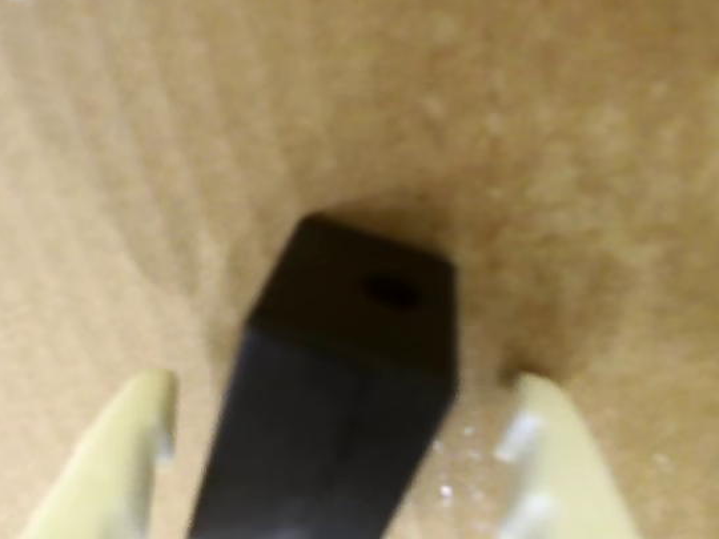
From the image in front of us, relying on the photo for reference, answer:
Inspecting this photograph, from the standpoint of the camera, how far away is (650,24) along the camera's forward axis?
87 mm

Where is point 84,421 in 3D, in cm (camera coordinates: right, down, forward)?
(-2.7, 1.5, 11.3)

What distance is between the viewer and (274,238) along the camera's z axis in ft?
0.322

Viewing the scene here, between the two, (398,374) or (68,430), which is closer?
(398,374)

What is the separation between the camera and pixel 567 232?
0.095m

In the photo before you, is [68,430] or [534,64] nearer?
[534,64]

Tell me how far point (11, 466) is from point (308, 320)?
0.158 ft

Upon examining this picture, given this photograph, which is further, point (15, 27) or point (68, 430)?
point (68, 430)

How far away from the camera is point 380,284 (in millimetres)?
93

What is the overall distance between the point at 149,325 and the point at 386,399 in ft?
0.096

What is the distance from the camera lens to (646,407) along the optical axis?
0.336 feet

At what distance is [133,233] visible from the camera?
0.326 ft

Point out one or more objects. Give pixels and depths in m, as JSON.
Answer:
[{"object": "black block", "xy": [350, 344], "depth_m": 0.084}]

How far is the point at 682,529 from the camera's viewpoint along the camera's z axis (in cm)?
11.1

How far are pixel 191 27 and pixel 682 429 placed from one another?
0.056m

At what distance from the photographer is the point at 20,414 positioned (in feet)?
0.369

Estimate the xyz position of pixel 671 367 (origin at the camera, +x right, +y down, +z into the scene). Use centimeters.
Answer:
(2.7, 0.9, 10.0)

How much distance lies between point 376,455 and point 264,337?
0.042 ft
